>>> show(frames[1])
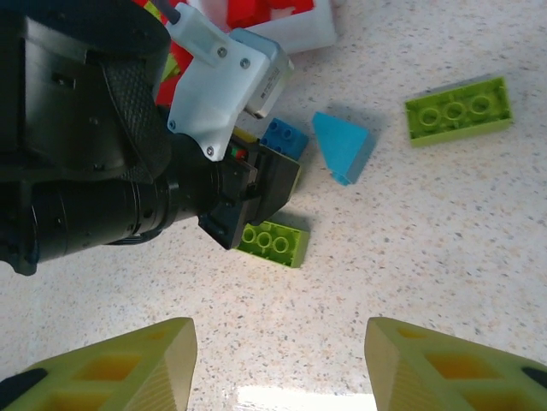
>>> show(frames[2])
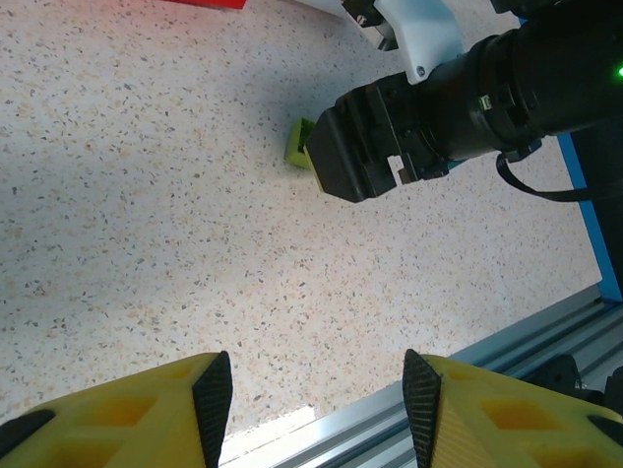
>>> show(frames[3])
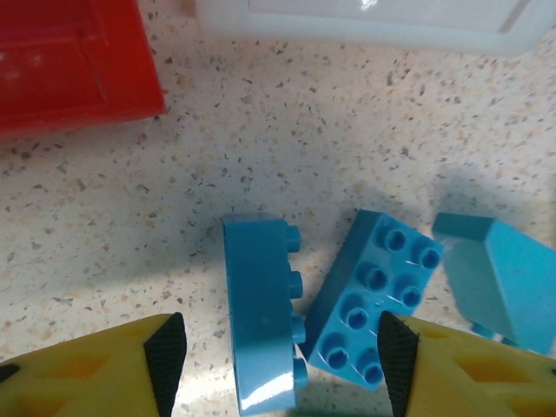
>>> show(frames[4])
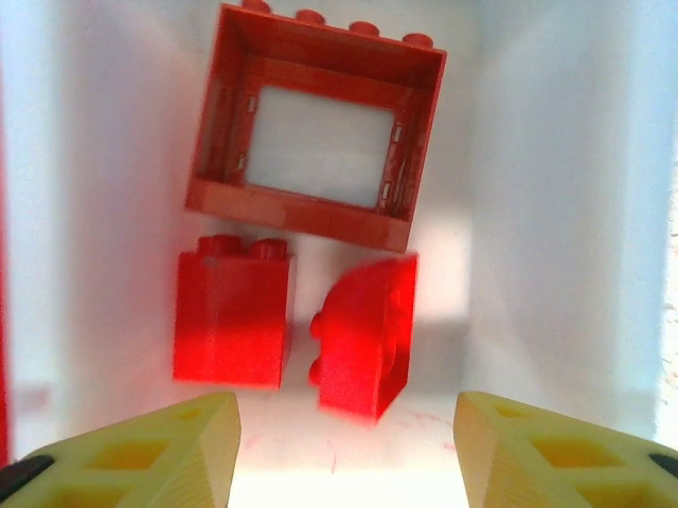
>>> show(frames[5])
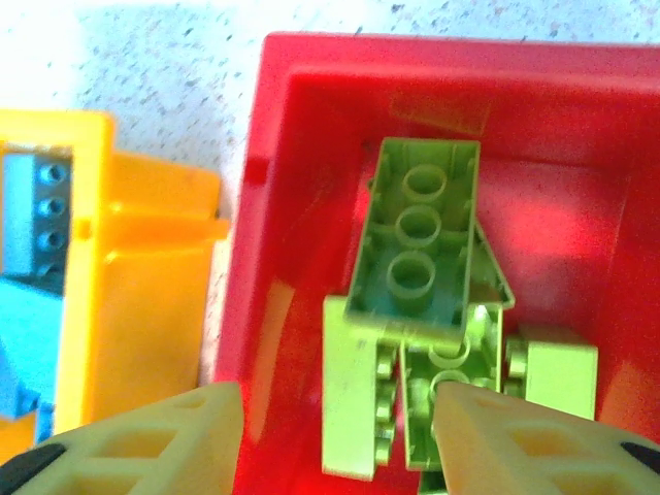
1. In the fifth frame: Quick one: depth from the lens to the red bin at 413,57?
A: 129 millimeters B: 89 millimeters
B
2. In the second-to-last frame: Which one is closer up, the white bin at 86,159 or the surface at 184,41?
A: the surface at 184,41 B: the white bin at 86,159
B
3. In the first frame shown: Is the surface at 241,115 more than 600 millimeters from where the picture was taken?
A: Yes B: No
B
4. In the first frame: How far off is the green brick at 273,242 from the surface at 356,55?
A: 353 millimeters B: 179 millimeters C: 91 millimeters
B
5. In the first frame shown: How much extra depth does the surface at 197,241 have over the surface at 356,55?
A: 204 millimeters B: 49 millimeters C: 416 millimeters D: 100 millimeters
B
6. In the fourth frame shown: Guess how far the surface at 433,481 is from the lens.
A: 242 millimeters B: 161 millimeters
B
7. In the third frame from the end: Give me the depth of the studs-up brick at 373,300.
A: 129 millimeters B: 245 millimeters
A
